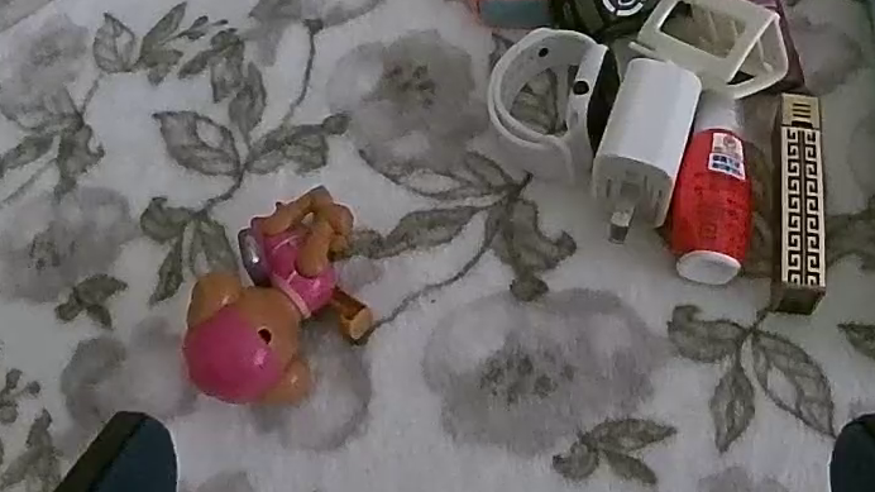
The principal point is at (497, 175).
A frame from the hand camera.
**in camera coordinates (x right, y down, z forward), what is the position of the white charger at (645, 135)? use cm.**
4.7, -2.0, 24.7

